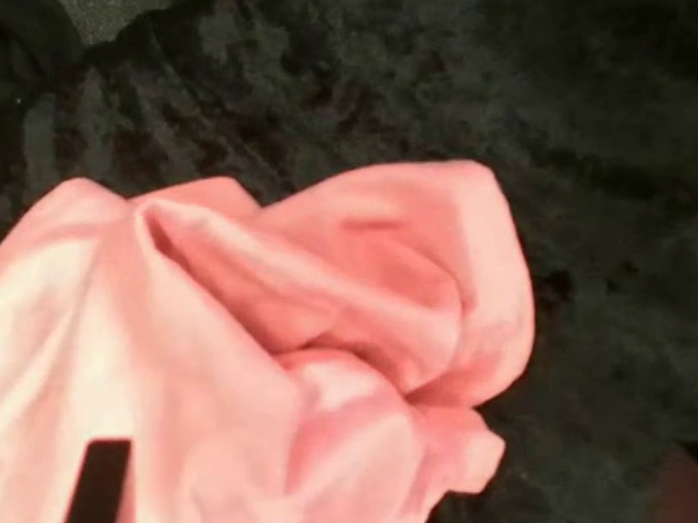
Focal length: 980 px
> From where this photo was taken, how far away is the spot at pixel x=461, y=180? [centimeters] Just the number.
29.3
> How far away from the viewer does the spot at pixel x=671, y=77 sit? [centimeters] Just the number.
31.5
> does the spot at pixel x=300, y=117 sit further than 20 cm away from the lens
Yep
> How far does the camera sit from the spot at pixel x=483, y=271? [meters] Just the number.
0.292
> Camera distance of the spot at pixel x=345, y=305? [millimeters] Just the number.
263
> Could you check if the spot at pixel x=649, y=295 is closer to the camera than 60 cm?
Yep
